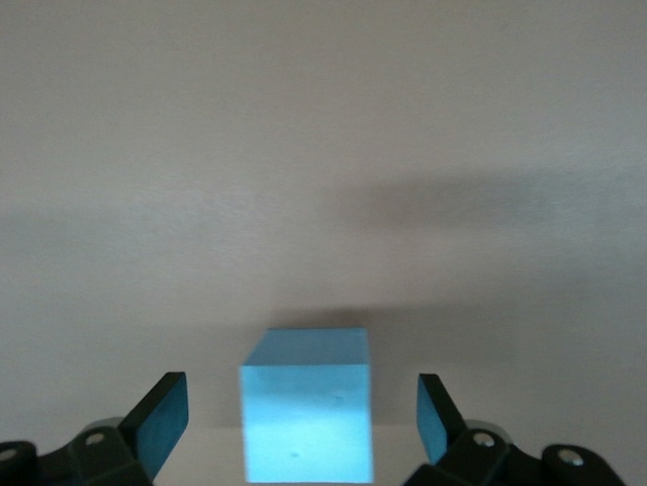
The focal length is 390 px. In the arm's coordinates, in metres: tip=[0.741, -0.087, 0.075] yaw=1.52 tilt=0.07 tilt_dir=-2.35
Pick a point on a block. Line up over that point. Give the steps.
Block: pixel (304, 377)
Spot straight below the gripper: (307, 377)
Error right in the image ≈ -0.001 m
Error up in the image ≈ 0.000 m
Image right, in the arm's axes = (cos(yaw), sin(yaw)) = (cos(1.52), sin(1.52)) = (0.051, 0.999)
Image up, in the arm's axes = (-sin(yaw), cos(yaw)) = (-0.999, 0.051)
Move = error right · image right + error up · image up = -0.001 · (0.051, 0.999) + 0.000 · (-0.999, 0.051) = (0.000, -0.001) m
New position = tip + move = (0.741, -0.087) + (0.000, -0.001) = (0.741, -0.088) m
Length of the move = √(0.000² + (-0.001)²) = 0.001 m
Already lined up (within 0.02 m)? 0.001 < 0.02, so yes
